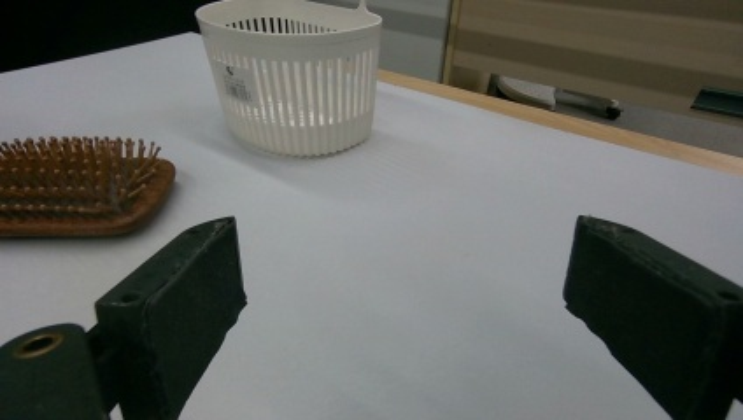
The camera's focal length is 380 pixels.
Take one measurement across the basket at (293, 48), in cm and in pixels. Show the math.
Real size ≈ 13.0 cm
Edges: (214, 77), (375, 77)
Size in the image = 375 - 214 = 161 px
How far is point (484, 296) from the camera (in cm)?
21.2
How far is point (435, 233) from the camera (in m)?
0.252
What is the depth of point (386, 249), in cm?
24.0
